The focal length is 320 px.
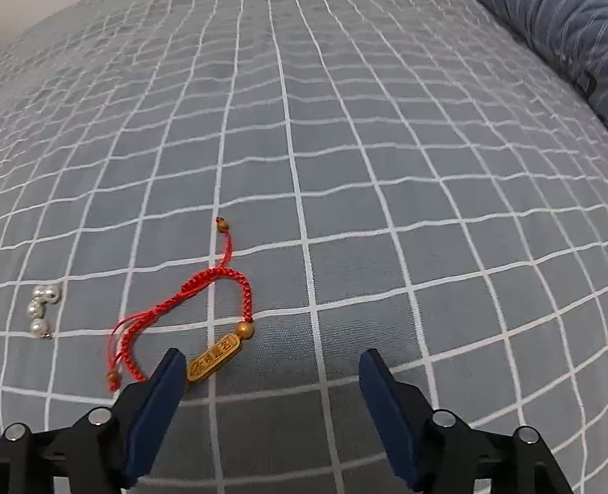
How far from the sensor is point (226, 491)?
97mm

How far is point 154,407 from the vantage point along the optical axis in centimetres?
7.2

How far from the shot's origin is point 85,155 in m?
0.221

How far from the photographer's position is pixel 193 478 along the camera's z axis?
0.099 m

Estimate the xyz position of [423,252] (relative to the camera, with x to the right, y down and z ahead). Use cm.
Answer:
(6.5, 0.2, 16.4)

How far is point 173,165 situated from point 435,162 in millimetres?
187

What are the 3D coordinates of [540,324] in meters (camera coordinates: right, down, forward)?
(0.138, 0.039, 0.139)

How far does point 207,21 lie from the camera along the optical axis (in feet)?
1.292

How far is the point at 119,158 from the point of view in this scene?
0.702 feet

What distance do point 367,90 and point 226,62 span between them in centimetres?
15.9

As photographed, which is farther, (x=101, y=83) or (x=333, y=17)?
(x=333, y=17)

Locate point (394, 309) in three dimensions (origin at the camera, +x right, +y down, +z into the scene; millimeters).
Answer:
(44, 29, 145)

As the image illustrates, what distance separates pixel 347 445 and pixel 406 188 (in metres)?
0.151

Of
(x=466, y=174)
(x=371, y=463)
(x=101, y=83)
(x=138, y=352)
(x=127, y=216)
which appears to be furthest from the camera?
(x=101, y=83)

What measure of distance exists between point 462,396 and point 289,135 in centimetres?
19.8

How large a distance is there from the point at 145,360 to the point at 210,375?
34mm

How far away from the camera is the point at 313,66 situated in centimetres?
29.2

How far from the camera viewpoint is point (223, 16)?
40.3 cm

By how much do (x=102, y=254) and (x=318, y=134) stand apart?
0.169 m

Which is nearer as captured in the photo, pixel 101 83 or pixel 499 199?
pixel 499 199

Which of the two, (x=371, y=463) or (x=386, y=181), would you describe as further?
(x=386, y=181)

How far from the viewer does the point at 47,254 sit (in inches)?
6.44

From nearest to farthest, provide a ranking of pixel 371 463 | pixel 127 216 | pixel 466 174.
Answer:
pixel 371 463 → pixel 127 216 → pixel 466 174
